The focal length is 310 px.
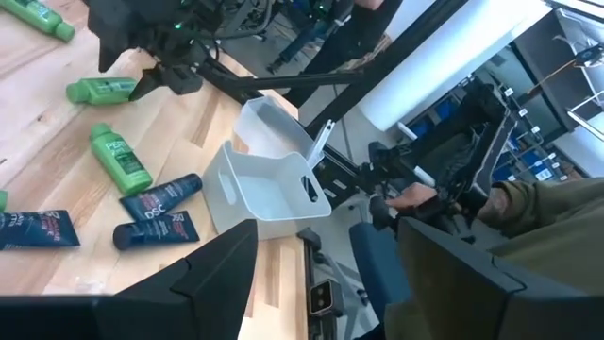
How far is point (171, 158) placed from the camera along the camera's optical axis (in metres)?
0.464

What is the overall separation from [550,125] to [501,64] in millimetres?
1209

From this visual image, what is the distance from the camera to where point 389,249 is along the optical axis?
4.669ft

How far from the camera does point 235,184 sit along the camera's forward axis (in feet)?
1.345

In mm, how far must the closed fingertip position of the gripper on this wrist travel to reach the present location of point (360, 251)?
1290

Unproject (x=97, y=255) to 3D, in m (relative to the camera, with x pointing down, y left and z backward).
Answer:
(0.085, 0.214, -0.314)

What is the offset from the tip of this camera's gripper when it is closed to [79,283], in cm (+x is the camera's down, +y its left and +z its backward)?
(8.7, 22.4, -17.9)

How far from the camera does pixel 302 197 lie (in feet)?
1.883

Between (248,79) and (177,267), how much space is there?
0.671 metres

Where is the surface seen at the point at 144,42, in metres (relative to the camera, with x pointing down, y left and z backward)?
(-0.158, 0.194, -0.369)

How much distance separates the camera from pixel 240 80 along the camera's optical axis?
689 millimetres

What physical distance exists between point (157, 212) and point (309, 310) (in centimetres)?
26.5

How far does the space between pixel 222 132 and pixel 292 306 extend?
34.1 cm

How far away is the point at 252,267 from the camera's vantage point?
0.098 metres

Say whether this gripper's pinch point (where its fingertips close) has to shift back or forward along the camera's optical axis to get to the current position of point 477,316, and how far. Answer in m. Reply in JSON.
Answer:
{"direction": "back", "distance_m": 0.043}

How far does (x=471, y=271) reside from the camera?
6.8cm

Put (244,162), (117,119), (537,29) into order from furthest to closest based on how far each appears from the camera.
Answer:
1. (537,29)
2. (244,162)
3. (117,119)

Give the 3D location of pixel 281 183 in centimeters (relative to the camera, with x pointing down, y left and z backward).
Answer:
(2.1, 4.4, -60.5)

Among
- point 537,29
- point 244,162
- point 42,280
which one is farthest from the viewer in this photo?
point 537,29

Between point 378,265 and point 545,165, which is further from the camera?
point 545,165

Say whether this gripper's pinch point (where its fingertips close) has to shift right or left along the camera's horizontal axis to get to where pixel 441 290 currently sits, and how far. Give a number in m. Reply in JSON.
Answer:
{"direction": "right", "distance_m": 0.026}

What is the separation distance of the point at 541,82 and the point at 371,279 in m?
5.113

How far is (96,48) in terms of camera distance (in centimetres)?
49.4

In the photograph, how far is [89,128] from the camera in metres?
0.396

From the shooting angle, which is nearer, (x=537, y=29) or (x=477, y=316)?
(x=477, y=316)

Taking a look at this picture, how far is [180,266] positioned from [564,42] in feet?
20.057

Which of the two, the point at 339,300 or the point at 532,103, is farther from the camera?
the point at 532,103
